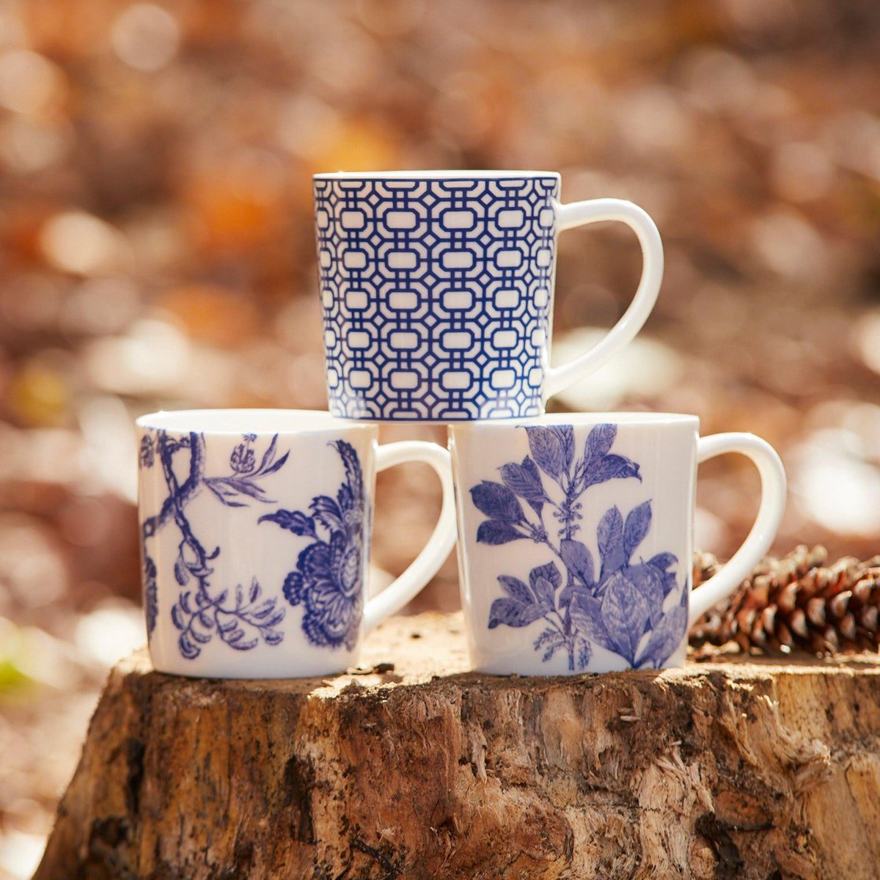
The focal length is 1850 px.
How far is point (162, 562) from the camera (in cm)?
66.3
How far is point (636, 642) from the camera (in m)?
0.654
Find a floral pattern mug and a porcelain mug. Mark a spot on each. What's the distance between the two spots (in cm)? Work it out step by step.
Floral pattern mug: pixel (589, 540), depth ≈ 64.7 cm
Porcelain mug: pixel (454, 292), depth ≈ 64.7 cm
Difference across the image ≈ 9.9 cm
Depth difference = 64.7 - 64.7 = 0.0 cm
Total distance = sqrt(difference across the image^2 + depth difference^2) = sqrt(9.9^2 + 0.0^2) = 9.9 cm
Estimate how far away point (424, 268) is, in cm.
64.6
